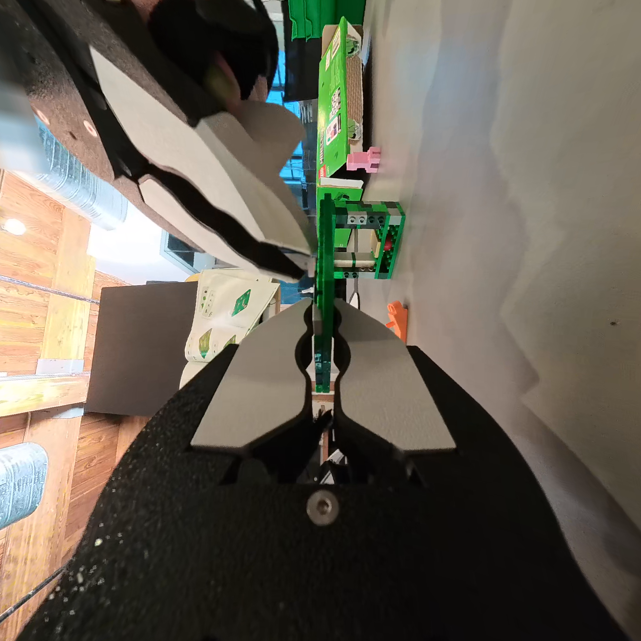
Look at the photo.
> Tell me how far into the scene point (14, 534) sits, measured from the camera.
Approximately 2.33 m
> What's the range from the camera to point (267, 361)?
Approximately 0.09 m
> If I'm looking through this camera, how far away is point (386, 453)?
Approximately 0.06 m
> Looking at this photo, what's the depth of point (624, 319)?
Approximately 0.06 m
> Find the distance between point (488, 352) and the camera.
Approximately 0.11 m
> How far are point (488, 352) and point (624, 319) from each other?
Approximately 0.05 m
